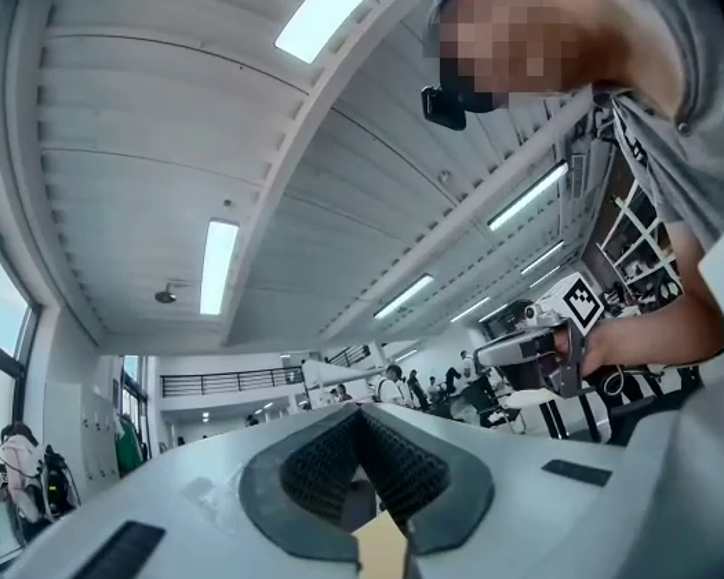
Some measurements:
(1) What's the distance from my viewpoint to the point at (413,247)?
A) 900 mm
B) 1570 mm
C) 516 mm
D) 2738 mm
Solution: D
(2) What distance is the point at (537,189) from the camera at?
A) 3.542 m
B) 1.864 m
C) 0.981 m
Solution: B
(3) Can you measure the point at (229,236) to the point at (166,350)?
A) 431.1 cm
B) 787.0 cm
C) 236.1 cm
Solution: C
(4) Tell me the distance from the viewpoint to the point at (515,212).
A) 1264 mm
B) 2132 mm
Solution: B
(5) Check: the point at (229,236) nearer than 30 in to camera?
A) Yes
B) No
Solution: B
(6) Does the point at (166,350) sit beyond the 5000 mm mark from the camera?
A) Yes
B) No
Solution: B
